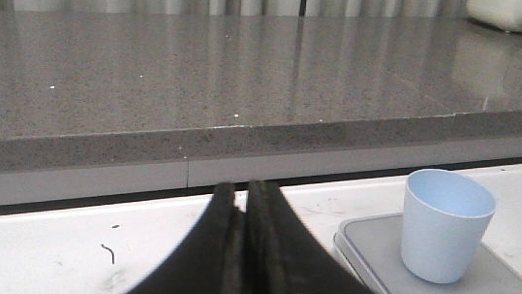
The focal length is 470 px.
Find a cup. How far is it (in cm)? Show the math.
Position in the image: (437, 237)
Opposite edges: (436, 282), (454, 171)
Size in pixels = sqrt((454 - 436)^2 + (282 - 171)^2) = 112 px
Physical size: about 10.2 cm
Distance from the camera = focal length * physical size / size in pixels = 470 * 10.2 / 112 = 42.8 cm
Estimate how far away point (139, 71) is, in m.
0.742
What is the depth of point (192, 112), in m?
0.611
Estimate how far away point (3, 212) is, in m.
0.553
